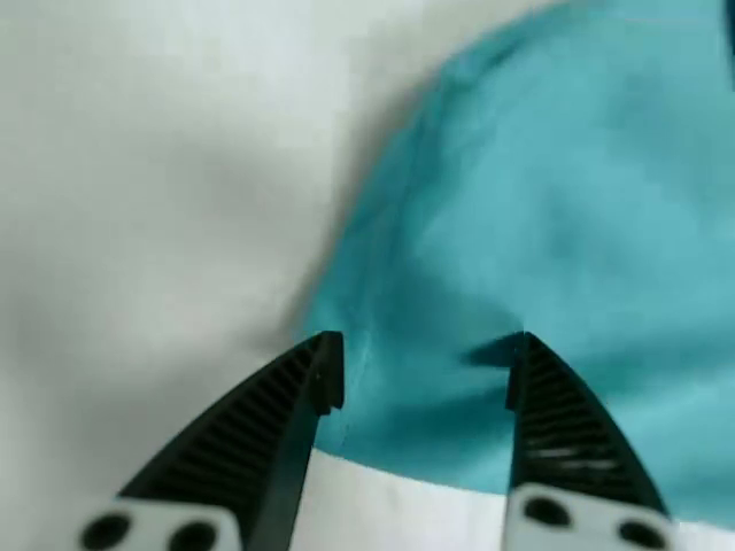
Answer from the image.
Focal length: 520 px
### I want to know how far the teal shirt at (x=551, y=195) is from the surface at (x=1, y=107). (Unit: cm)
Roughly 15.5cm

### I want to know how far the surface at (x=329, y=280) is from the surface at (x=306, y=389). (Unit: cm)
Roughly 4.5cm

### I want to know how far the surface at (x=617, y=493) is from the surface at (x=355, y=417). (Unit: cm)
Roughly 8.6cm

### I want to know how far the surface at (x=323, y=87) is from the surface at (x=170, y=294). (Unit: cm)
Roughly 7.5cm

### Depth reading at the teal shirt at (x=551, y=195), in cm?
Roughly 14.1cm

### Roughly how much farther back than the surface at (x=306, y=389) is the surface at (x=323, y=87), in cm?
Roughly 3.0cm

